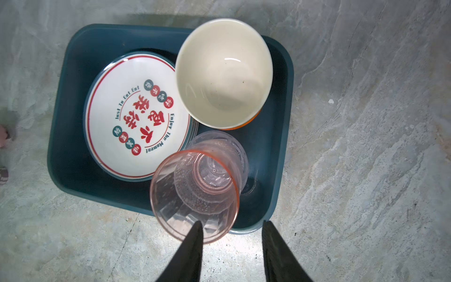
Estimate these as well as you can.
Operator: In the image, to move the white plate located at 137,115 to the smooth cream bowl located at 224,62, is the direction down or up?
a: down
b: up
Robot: b
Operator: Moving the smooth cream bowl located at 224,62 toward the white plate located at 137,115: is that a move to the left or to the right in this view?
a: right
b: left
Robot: b
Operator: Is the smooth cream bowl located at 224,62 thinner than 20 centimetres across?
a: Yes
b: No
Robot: a
